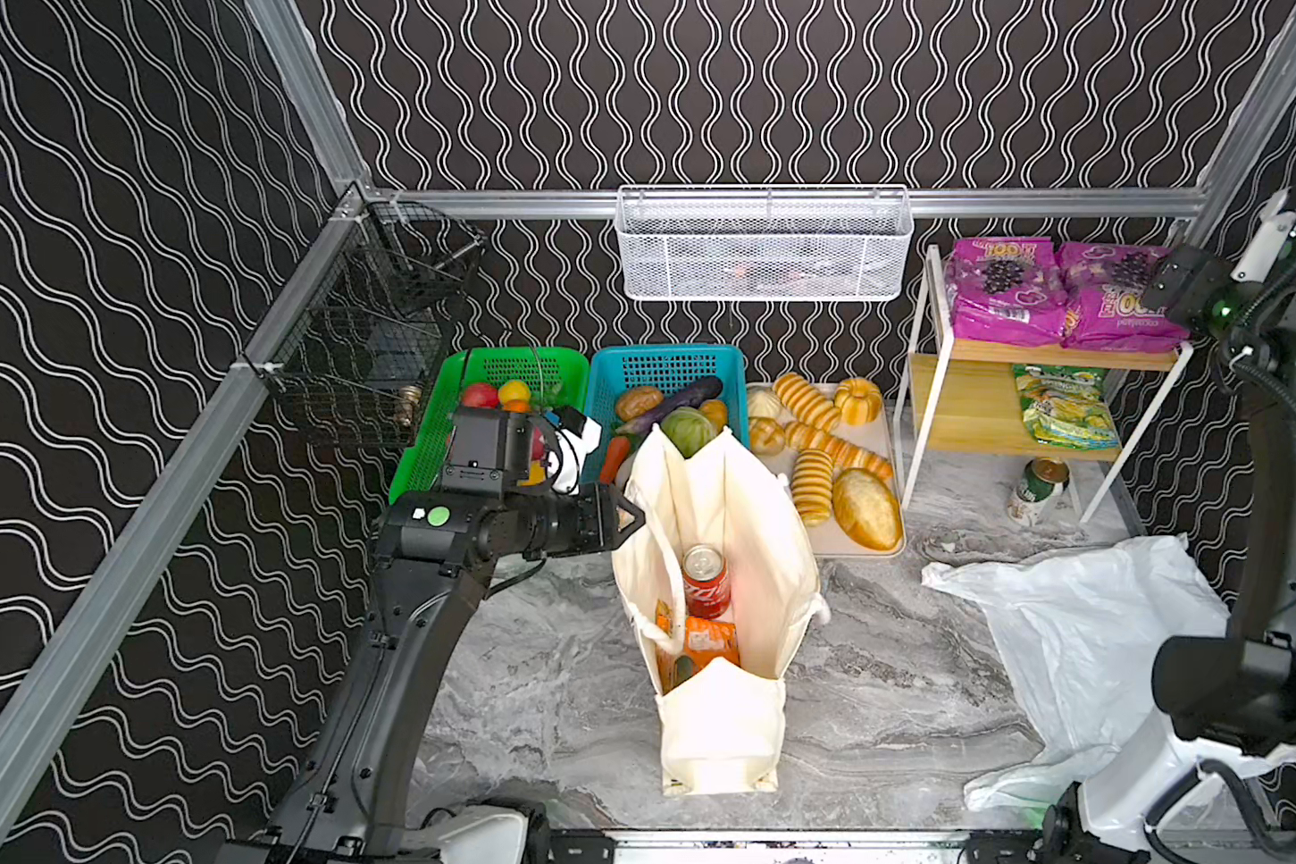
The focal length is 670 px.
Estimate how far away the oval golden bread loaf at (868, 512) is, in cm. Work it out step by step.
Endpoints: (847, 471), (888, 552)
True span: about 14.1 cm
Span in pixels = sqrt((888 - 847)^2 + (552 - 471)^2) = 91 px
Depth = focal length * true span / span in pixels = 670 * 14.1 / 91 = 103.8 cm
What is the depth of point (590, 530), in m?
0.627
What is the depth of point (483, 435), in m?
0.537
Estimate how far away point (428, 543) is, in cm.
47.6
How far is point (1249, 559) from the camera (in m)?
0.497
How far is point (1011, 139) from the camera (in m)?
0.911
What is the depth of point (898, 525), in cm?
103.7
